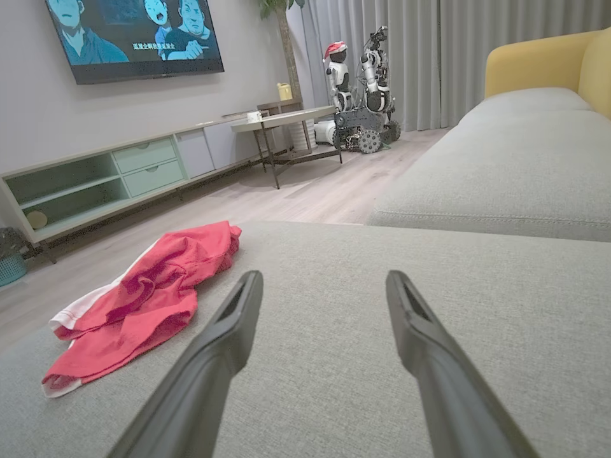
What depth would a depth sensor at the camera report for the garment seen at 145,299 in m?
0.36
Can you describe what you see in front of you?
I see a living room from just above a grey sofa seat with a crumpled piece of cloth on it, with a low cabinet, a wall-mounted screen, a table and some robots beyond.
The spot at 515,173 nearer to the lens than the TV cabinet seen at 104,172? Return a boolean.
True
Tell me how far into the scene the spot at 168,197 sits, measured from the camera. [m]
2.62
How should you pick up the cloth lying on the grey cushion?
Pinch a raised fold and lift gently.
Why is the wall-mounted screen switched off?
The screen is actually on, showing animated characters with a line of text.
